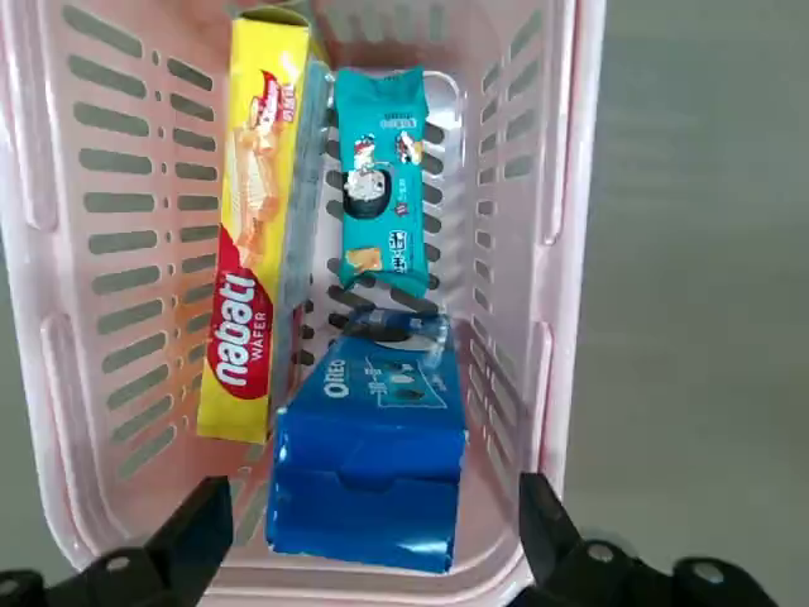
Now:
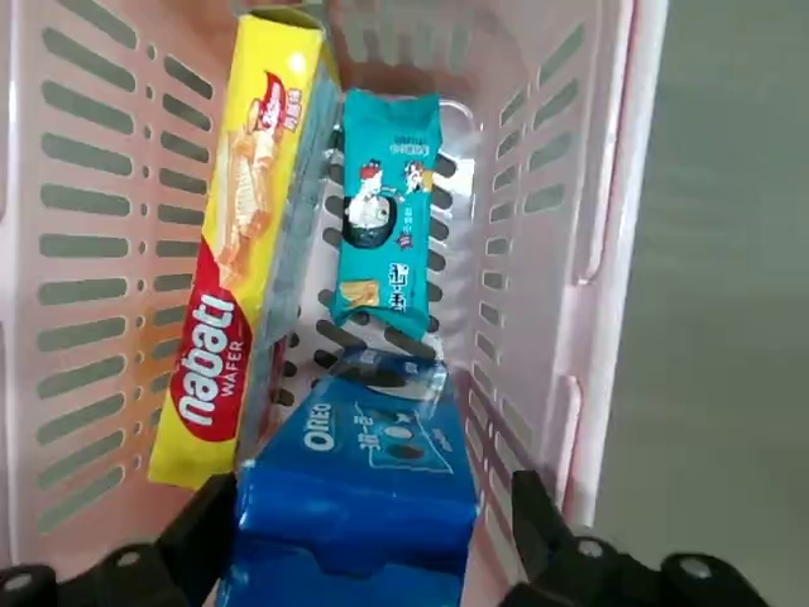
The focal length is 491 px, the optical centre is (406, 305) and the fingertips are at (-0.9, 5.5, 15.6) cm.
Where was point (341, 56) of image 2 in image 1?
[328, 39]
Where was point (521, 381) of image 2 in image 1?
[508, 328]
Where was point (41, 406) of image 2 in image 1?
[106, 380]
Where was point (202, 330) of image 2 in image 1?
[230, 305]
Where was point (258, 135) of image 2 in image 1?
[260, 129]
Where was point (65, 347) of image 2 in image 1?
[117, 329]
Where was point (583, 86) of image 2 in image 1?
[541, 69]
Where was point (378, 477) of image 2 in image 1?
[386, 414]
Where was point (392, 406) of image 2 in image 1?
[397, 358]
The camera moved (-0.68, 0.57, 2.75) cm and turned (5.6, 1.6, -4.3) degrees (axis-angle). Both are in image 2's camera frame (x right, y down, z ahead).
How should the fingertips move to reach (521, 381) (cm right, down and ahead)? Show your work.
In image 1: (508, 328)
Lens distortion: small
With the camera's turn undone = (508, 328) rotated by (-5.6, -1.6, 4.3) degrees = (491, 383)
Parallax in x = 491 - 521 = -30 px
Pixels from centre = 491 - 406 = 85 px
Depth = (focal length × move right - pixels from centre × move ahead) / parallax = (491 × (-0.68) - 85 × 2.75) / (-30) = (-333.88 - 233.75) / (-30) = -567.63 / (-30) = 18.9 cm
Right of the camera = (x - centre x) × depth / focal length = (521 - 406) × 18.9 / 491 = 4.4 cm
Down from the camera = (y - centre y) × depth / focal length = (381 - 305) × 18.9 / 491 = 2.9 cm
From the fingertips = (right, down, depth) - fingertips = (4.4, 2.9, 18.9) - (-0.9, 5.5, 15.6) = (5.3, -2.6, 3.3) cm
Between the fingers? no
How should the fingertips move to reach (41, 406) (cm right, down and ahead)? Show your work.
In image 1: (106, 380)
Lens distortion: small
With the camera's turn undone = (106, 380) rotated by (-5.6, -1.6, 4.3) degrees = (74, 408)
Parallax in x = 74 - 41 = 33 px
Pixels from centre = 74 - 406 = -332 px
Depth = (focal length × move right - pixels from centre × move ahead) / parallax = (491 × (-0.68) - (-332) × 2.75) / 33 = (-333.88 - (-913)) / 33 = 579.12 / 33 = 17.5 cm
Right of the camera ≈ -13.2 cm
Down from the camera ≈ 3.6 cm
From the fingertips = (right, down, depth) - fingertips = (-13.2, 3.6, 17.5) - (-0.9, 5.5, 15.6) = (-12.3, -1.9, 1.9) cm
Between the fingers? no
